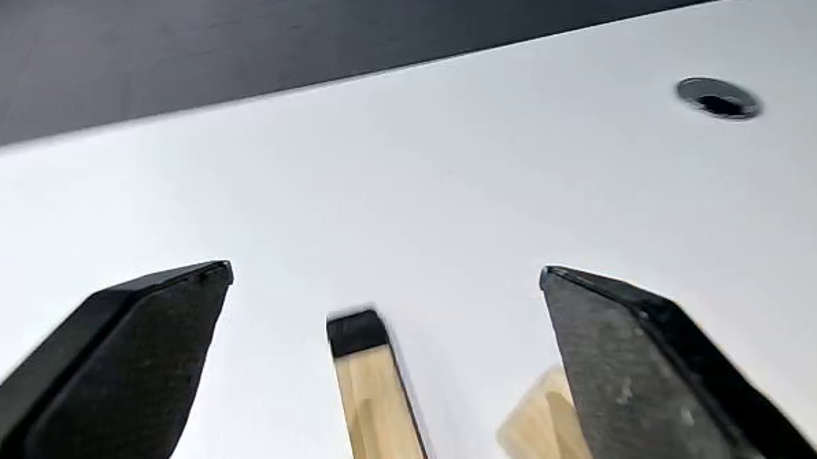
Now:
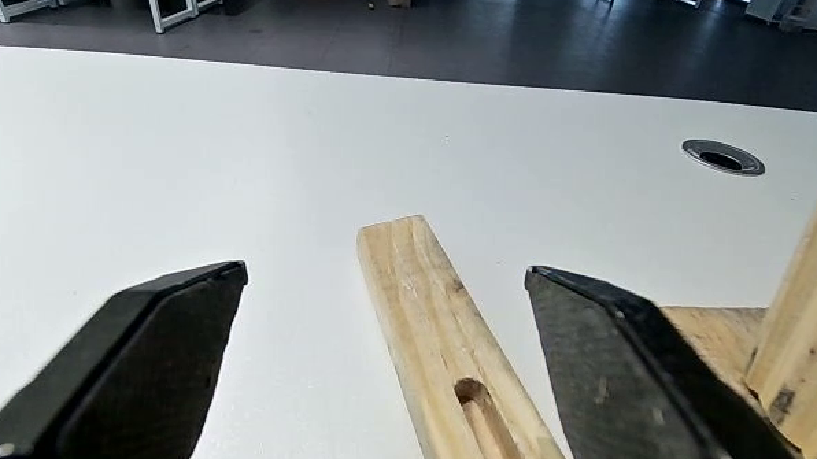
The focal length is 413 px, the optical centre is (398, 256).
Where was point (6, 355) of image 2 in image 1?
out of view
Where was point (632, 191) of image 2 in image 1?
[673, 185]
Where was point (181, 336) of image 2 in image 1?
on the gripper
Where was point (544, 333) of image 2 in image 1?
on the gripper
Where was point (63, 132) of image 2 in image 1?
out of view
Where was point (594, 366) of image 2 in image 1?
on the gripper
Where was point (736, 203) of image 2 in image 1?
[762, 163]
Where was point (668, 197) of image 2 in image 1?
[707, 182]
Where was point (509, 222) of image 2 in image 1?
hidden
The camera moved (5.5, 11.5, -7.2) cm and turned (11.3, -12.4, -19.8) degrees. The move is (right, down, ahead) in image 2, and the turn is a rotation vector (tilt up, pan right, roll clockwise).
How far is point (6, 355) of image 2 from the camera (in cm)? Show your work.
Same point in image 1: out of view, so can't triangulate
Estimated depth ≈ 15.8 cm
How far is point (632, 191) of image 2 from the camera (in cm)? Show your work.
Same point in image 1: (673, 185)
Lens distortion: small
Corrected for the turn = (673, 185) rotated by (-11.3, 12.4, 19.8) degrees = (824, 395)
Disparity in y = 395 - 191 = 204 px
Pixels from centre = 395 - 256 = 139 px
Depth = (focal length * move down - pixels from centre * move ahead) / disparity = (413 * 11.5 - 139 * (-7.2)) / 204 = (4749.5 - (-1000.8)) / 204 = 5750.3 / 204 = 28.2 cm
